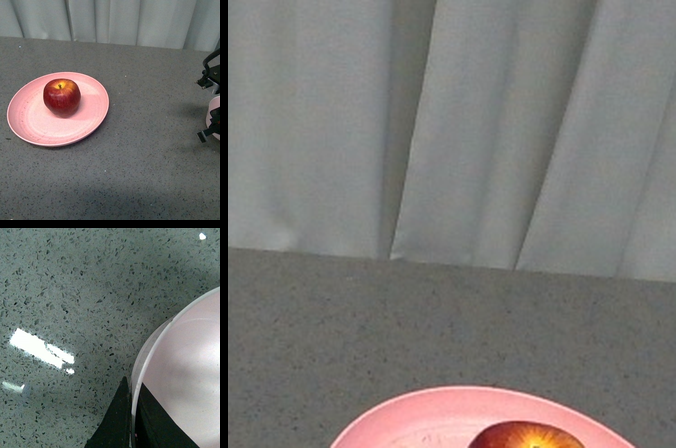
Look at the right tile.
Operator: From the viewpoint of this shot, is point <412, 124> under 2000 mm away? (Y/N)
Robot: Y.
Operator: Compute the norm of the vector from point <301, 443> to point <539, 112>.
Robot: 381 mm.
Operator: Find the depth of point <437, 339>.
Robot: 622 mm.
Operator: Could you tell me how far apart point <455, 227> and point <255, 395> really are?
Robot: 292 mm.
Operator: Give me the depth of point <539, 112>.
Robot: 699 mm.
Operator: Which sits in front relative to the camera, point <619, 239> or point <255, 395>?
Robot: Point <255, 395>.
